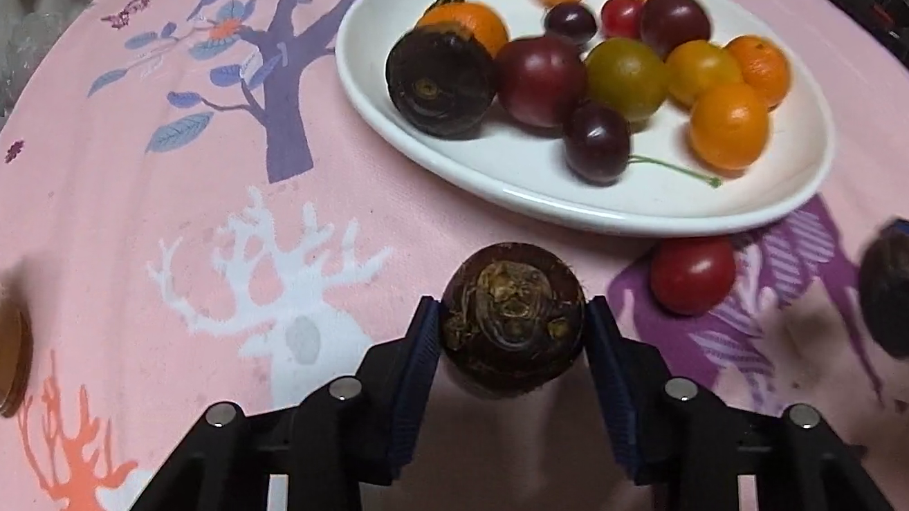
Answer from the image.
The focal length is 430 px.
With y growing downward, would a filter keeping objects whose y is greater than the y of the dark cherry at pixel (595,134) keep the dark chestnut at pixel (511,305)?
yes
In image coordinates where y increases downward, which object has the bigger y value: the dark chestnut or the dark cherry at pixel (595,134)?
the dark chestnut
